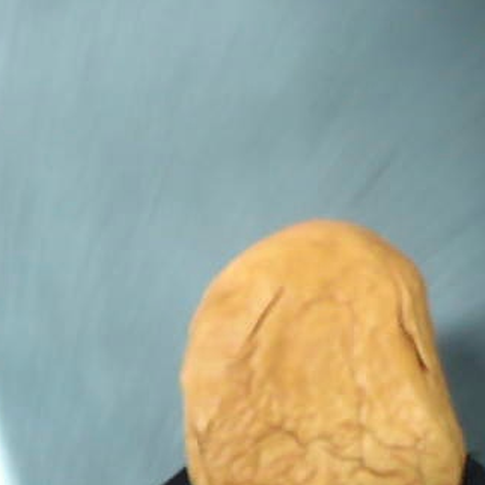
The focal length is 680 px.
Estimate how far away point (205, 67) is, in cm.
23.9
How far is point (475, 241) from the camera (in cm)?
22.3
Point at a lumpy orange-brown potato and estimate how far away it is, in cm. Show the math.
Position in the image: (326, 451)
Edge pixels: (187, 464), (462, 444)
Size in pixels = √((462 − 187)² + (464 − 444)²) = 276 px
Physical size ≈ 4.3 cm
Depth = focal length × physical size / size in pixels = 680 × 4.3 / 276 = 10.6 cm
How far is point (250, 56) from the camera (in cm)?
23.9
